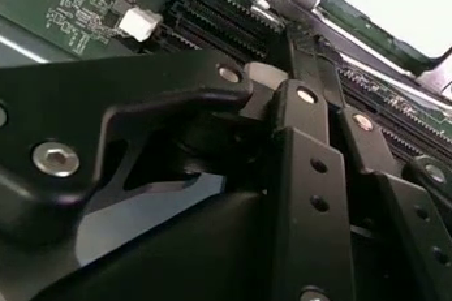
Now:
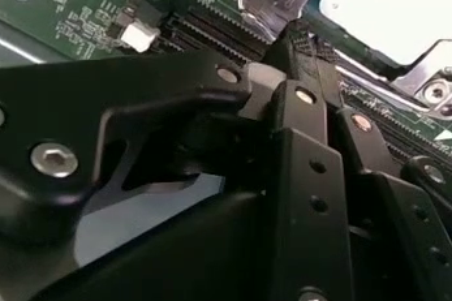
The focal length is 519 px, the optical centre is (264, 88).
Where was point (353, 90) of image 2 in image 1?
[374, 86]
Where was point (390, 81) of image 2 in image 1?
[415, 76]
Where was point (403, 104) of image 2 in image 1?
[428, 102]
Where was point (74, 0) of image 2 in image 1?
out of view
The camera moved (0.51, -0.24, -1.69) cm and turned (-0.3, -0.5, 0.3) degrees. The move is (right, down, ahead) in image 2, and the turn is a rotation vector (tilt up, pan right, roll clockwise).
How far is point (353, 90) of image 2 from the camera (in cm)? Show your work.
In image 1: (374, 86)
Lens distortion: small
Corrected for the turn = (374, 86) rotated by (0.3, 0.5, -0.3) degrees = (379, 83)
Shift in x = 379 - 353 = 26 px
Pixels from centre = 379 - 264 = 115 px
Depth = (focal length · move right - pixels from centre · move ahead) / shift = (519 · 0.51 - 115 · (-1.69)) / 26 = (264.69 - (-194.35)) / 26 = 459.04 / 26 = 17.7 cm
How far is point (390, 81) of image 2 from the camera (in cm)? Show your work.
In image 1: (415, 76)
Lens distortion: small
Corrected for the turn = (415, 76) rotated by (0.3, 0.5, -0.3) degrees = (420, 72)
Shift in x = 420 - 390 = 30 px
Pixels from centre = 420 - 264 = 156 px
Depth = (focal length · move right - pixels from centre · move ahead) / shift = (519 · 0.51 - 156 · (-1.69)) / 30 = (264.69 - (-263.64)) / 30 = 528.33 / 30 = 17.6 cm
